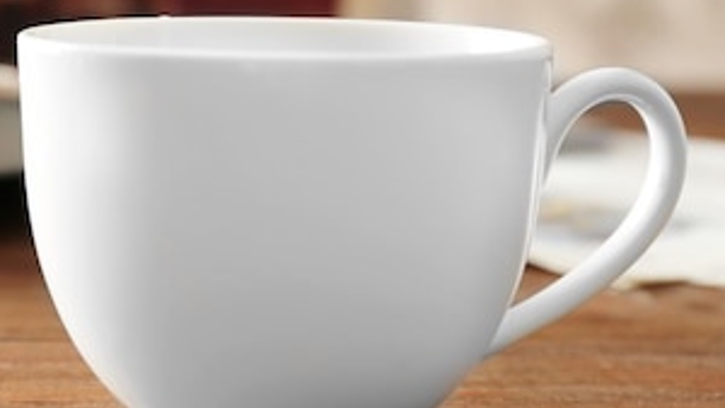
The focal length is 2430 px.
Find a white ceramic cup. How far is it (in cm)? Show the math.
Pixel: (303, 220)
Opposite edges: (37, 235), (680, 187)
Size in pixels = √((680 - 37)² + (235 - 187)²) = 645 px
Physical size ≈ 10.8 cm
Distance = focal length × physical size / size in pixels = 2430 × 10.8 / 645 = 40.7 cm
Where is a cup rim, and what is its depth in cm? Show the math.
Pixel: (288, 39)
Opposite edges: (18, 35), (549, 44)
Size in pixels = √((549 - 18)² + (44 - 35)²) = 531 px
Physical size ≈ 9.9 cm
Distance = focal length × physical size / size in pixels = 2430 × 9.9 / 531 = 45.3 cm
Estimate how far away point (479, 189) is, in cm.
40.7
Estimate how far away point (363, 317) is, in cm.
40.6
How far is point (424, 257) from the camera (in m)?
0.41
